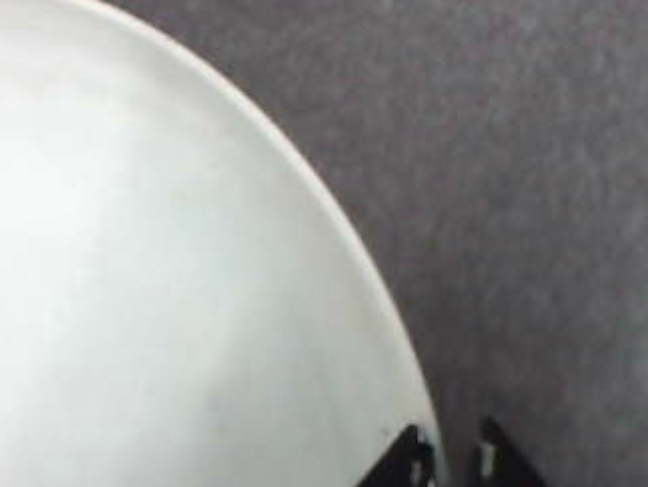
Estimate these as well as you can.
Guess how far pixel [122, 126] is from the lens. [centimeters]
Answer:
17.4 cm.
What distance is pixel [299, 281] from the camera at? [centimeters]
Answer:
15.6 cm.
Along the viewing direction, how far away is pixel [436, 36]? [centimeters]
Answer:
15.9 cm.
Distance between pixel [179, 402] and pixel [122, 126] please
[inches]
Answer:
2.0 in.
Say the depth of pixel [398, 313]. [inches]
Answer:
6.2 in.
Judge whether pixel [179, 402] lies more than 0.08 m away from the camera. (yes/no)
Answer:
Yes.
